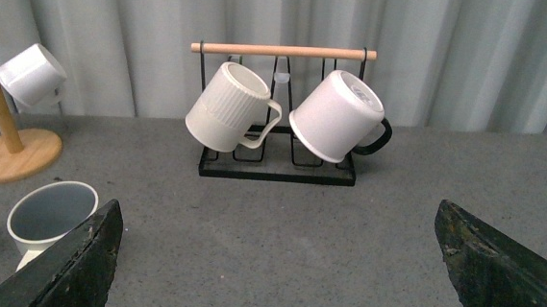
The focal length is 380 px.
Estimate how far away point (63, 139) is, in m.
0.639
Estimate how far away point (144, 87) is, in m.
0.684
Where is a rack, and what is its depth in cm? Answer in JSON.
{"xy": [15, 155], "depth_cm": 58.1}
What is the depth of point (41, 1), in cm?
61.7
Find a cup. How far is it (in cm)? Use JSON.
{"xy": [232, 101], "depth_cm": 47.2}
